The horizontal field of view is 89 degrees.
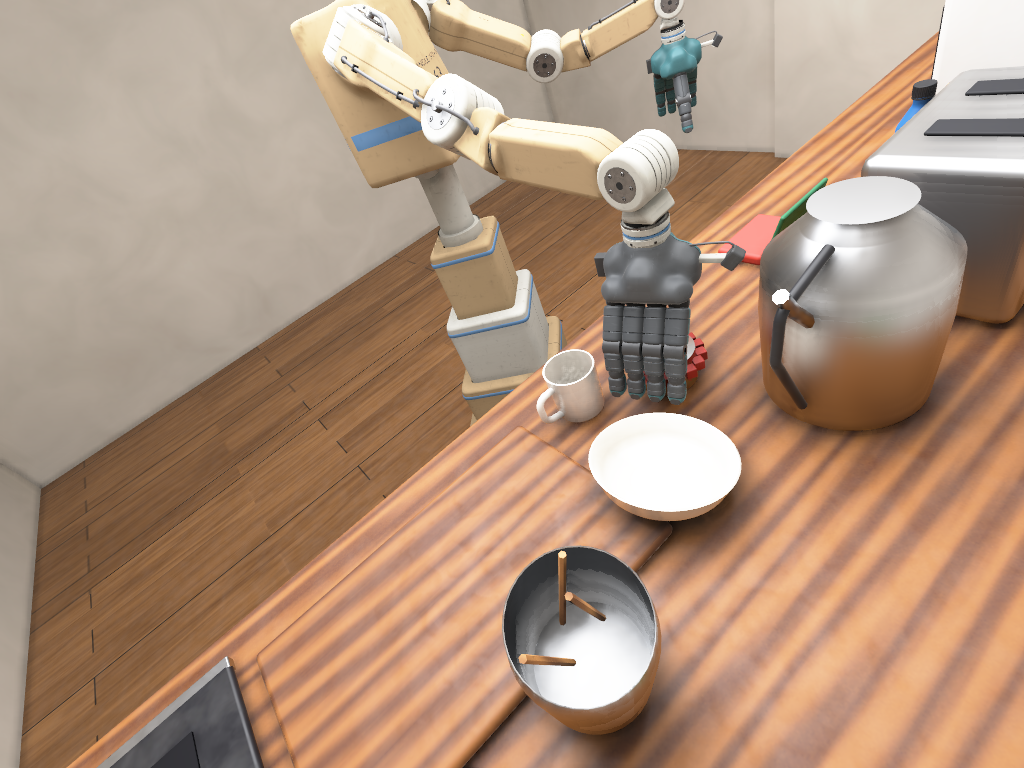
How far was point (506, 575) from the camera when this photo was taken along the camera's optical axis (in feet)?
2.084

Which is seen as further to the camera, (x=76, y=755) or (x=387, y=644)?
(x=76, y=755)

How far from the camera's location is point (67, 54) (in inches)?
100.42

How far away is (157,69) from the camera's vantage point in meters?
2.771

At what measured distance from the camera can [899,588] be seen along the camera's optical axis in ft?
1.661

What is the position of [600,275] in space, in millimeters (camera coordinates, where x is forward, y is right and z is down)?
(732, 125, -154)

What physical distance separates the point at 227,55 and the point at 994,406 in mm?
3703

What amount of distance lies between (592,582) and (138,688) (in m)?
2.110

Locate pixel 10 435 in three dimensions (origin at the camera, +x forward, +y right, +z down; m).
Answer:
(2.936, -2.848, 0.292)

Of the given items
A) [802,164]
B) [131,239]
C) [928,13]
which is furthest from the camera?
[131,239]

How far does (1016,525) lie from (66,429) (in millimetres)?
4078

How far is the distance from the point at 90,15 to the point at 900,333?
11.986ft

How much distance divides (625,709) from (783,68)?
11.102ft

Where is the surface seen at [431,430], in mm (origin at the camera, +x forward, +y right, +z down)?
(2330, -363, 210)

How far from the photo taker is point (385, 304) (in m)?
3.405

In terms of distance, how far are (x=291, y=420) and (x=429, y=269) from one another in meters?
1.415

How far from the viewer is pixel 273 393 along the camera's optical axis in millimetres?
3036

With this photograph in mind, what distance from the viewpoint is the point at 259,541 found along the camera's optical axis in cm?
217.3

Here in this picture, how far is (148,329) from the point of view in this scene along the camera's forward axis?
3.162 metres

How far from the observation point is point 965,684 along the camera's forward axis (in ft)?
1.443

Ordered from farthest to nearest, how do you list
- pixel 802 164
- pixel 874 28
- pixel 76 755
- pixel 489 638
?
pixel 874 28
pixel 76 755
pixel 802 164
pixel 489 638
